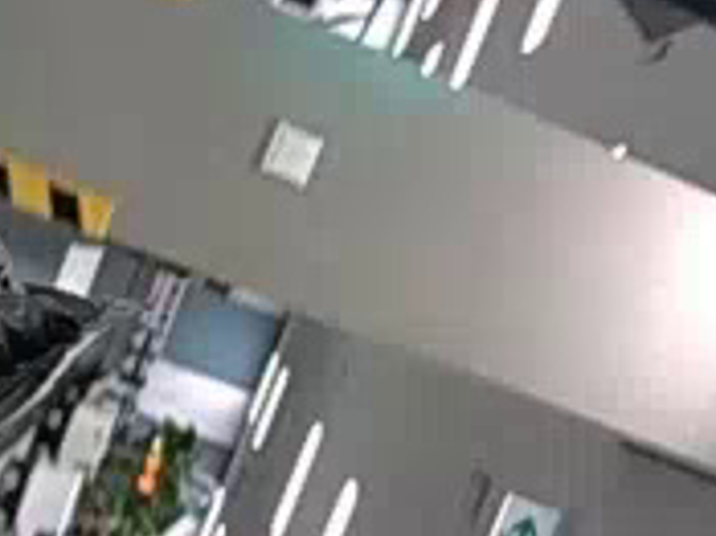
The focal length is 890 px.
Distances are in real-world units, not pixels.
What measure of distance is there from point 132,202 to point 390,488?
4118mm

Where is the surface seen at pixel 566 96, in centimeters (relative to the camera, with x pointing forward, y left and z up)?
(553.5, -124.1, 102.6)

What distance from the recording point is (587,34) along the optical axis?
220.65 inches

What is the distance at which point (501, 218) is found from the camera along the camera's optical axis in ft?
7.671

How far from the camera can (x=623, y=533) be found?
2999 millimetres

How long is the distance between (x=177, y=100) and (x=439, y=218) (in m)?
0.725

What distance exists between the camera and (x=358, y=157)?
2284 mm

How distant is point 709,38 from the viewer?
400.8 cm

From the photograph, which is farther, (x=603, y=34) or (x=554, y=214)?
(x=603, y=34)

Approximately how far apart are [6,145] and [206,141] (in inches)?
19.36

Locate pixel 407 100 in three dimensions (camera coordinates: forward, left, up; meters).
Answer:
(2.309, -0.119, 0.423)

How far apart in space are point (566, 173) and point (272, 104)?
2.566 feet

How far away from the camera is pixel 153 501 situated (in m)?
9.557

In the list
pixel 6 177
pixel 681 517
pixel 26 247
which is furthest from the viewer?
pixel 26 247

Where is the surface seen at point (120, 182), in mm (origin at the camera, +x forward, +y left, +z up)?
(2189, 593, 213)

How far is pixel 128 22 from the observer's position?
7.224ft

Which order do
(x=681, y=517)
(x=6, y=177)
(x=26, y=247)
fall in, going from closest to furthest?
(x=6, y=177) → (x=681, y=517) → (x=26, y=247)

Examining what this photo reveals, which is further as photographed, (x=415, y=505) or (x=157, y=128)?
(x=415, y=505)

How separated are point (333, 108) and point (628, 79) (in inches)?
111.90

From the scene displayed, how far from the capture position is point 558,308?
2354 mm

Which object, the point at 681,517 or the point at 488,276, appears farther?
the point at 681,517

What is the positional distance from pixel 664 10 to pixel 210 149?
1068 mm

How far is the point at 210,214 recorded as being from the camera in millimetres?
2222
